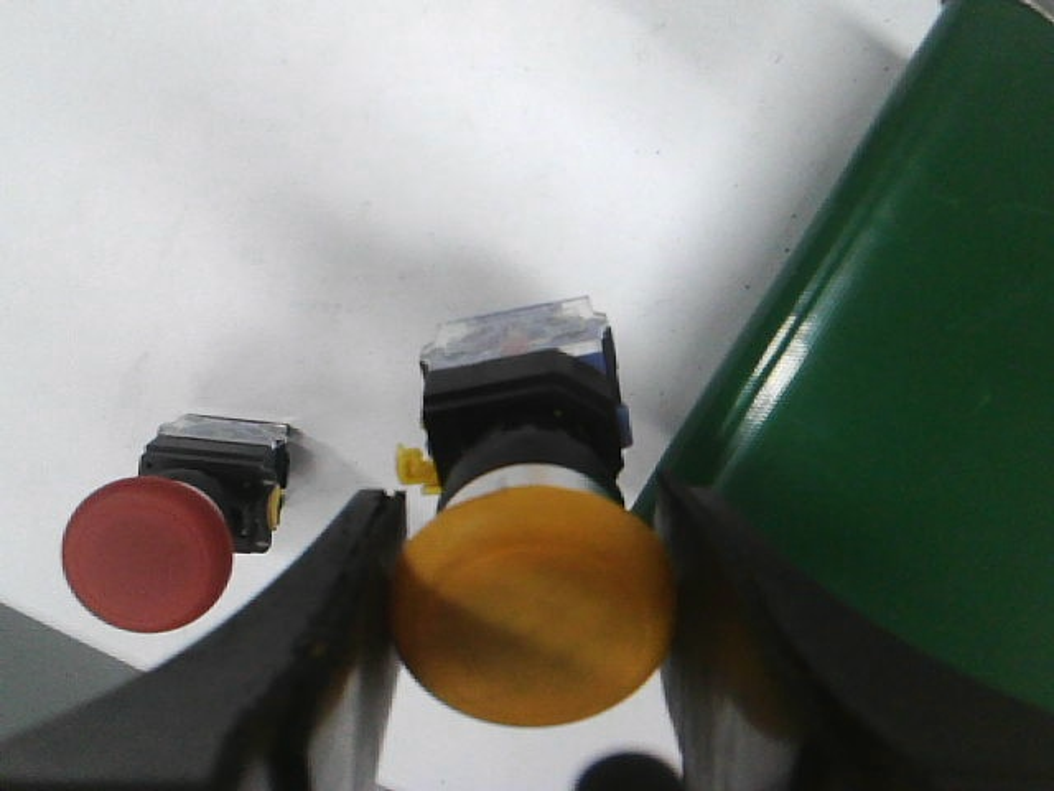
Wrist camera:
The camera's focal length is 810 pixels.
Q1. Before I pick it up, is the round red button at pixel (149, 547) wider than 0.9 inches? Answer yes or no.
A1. yes

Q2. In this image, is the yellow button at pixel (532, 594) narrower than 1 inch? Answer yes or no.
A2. no

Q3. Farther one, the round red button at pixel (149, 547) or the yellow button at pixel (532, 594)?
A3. the round red button

